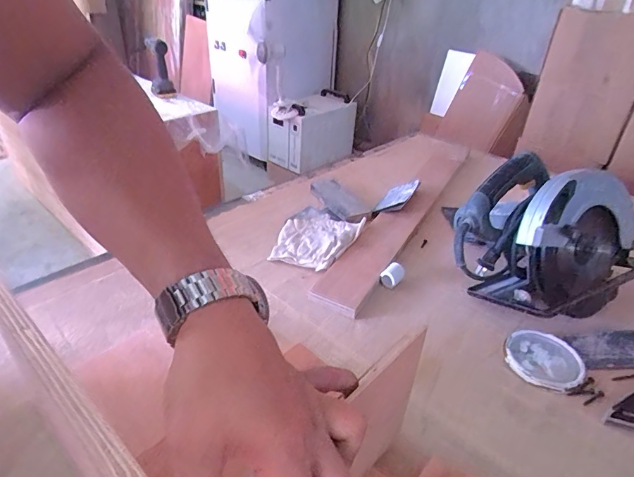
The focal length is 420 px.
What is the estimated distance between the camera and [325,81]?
2.333 metres

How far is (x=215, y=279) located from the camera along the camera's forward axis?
0.247 metres

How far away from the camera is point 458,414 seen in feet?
1.549

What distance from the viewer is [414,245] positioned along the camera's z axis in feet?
2.442

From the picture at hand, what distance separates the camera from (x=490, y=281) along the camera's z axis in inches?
24.73

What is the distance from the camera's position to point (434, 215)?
819mm

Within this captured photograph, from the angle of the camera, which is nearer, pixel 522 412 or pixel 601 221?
pixel 522 412

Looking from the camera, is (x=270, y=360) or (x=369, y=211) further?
(x=369, y=211)

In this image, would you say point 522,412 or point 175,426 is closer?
point 175,426

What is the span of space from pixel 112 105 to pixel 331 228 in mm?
396

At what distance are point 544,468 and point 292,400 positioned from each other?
0.328 m

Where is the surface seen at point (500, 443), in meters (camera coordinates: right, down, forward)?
(0.194, 0.216, 0.443)

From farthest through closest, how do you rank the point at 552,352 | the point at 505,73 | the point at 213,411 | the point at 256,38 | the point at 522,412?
the point at 256,38
the point at 505,73
the point at 552,352
the point at 522,412
the point at 213,411

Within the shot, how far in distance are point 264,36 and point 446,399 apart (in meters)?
1.726

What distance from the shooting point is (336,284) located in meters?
0.631

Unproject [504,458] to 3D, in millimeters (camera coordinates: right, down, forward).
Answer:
(192, 225, 429)

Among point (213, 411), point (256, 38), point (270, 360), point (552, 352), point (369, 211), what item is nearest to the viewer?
point (213, 411)

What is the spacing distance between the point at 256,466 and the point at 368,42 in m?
2.174

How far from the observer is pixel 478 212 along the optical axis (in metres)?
0.605

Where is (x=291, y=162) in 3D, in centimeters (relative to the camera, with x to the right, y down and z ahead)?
(-12.8, -38.9, 215.0)

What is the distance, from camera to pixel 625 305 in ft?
1.914

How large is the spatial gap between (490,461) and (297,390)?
29.1 cm

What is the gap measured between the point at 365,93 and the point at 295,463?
2.189 metres
